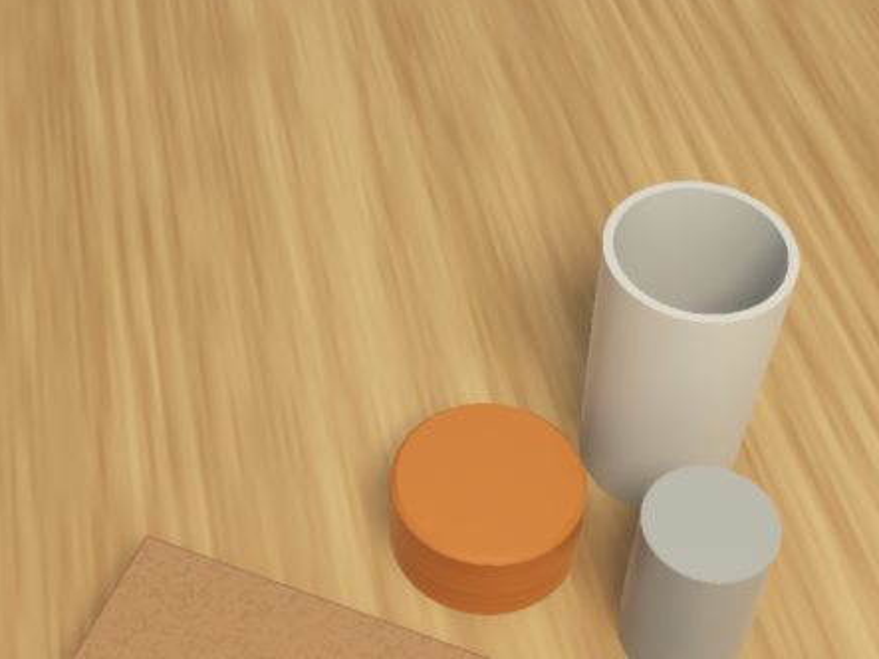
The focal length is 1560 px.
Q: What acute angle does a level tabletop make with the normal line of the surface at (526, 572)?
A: 0°
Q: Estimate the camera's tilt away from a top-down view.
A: 41°
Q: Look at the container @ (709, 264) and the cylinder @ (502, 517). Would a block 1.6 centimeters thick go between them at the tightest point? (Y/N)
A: N
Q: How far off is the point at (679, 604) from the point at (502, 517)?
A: 4.2 centimeters
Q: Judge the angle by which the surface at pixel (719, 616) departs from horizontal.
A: 90°
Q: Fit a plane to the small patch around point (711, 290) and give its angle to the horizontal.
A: 89°
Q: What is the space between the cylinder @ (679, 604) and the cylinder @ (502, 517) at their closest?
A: 1.3 centimeters
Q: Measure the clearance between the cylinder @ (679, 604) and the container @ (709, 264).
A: 1.5 centimeters
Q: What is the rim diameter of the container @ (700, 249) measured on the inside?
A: 3.5 centimeters
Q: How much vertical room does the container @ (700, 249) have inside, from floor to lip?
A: 6.3 centimeters
